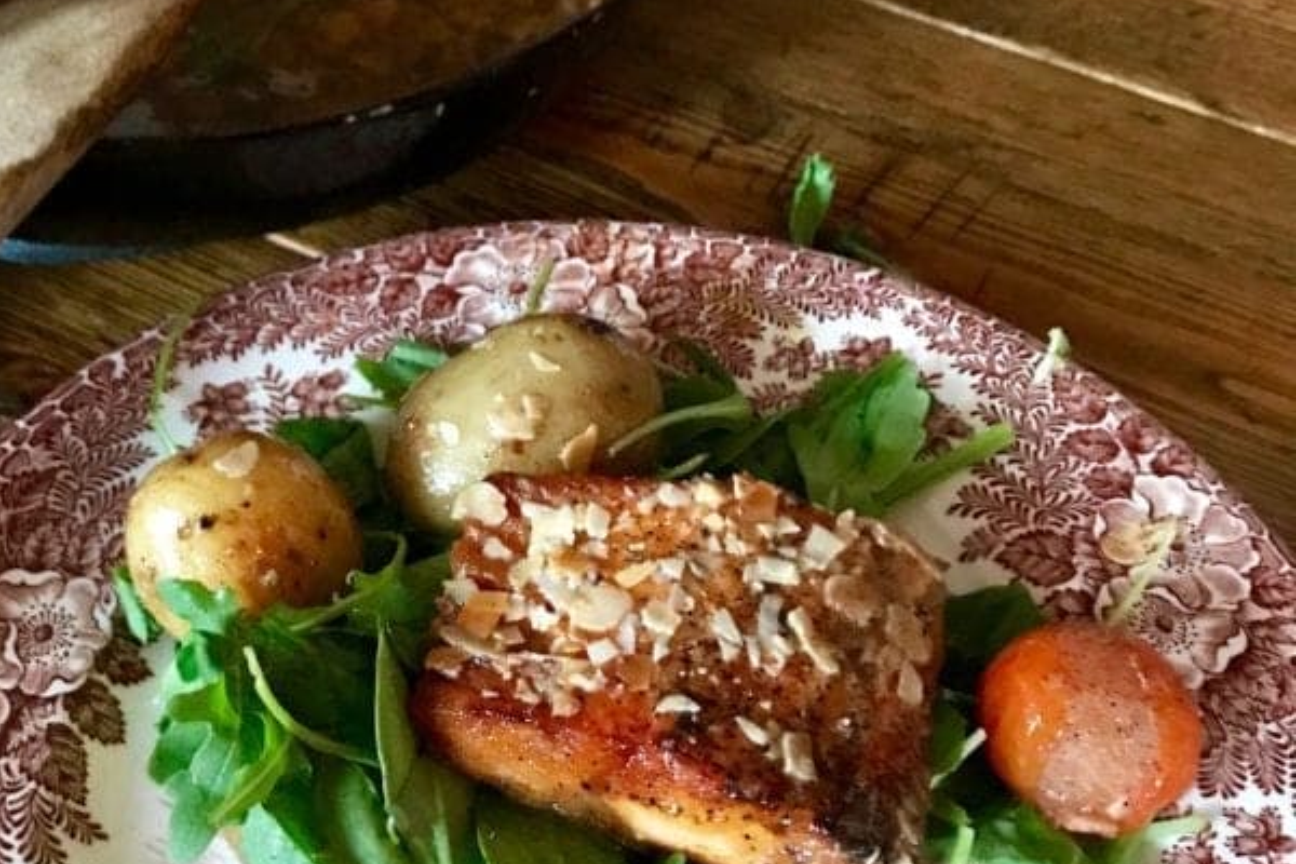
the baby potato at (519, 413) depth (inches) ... 18.4
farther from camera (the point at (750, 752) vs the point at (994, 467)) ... point at (994, 467)
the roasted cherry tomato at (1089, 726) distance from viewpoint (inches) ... 16.9
